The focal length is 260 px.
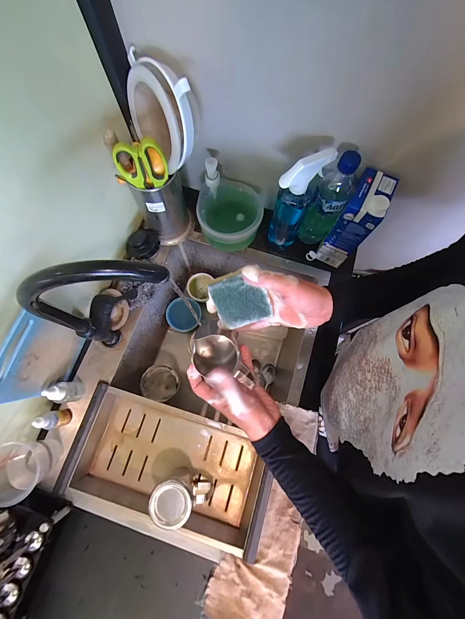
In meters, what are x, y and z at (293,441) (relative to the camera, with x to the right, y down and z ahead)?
(0.086, 0.186, 0.373)

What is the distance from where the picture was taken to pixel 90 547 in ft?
1.53

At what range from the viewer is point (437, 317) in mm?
243

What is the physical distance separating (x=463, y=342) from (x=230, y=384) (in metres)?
0.23

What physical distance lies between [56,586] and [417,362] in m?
0.68

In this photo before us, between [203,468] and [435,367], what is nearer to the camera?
[435,367]

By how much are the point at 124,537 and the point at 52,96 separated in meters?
0.76

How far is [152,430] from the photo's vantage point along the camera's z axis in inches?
21.94

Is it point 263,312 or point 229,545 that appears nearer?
point 263,312

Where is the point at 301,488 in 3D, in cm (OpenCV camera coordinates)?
(8.6, 22.6, 33.3)

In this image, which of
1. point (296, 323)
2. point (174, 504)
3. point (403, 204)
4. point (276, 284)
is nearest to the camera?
point (276, 284)

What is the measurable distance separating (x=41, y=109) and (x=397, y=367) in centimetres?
66.4

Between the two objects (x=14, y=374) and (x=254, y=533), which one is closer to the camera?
(x=14, y=374)

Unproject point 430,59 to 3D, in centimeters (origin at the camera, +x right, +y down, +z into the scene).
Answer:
(22.2, -28.1, 29.7)

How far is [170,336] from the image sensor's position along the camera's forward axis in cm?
78.5

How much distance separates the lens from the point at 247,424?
0.35m

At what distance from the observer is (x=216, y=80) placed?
0.41 m

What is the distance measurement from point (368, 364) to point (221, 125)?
480 mm

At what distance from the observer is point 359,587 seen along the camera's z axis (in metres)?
0.27

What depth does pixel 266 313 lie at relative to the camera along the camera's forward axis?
14.83 inches

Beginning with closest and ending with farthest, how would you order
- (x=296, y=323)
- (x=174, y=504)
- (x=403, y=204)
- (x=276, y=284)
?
(x=276, y=284)
(x=296, y=323)
(x=174, y=504)
(x=403, y=204)

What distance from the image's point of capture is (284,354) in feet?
2.48

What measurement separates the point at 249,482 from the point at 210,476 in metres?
0.08
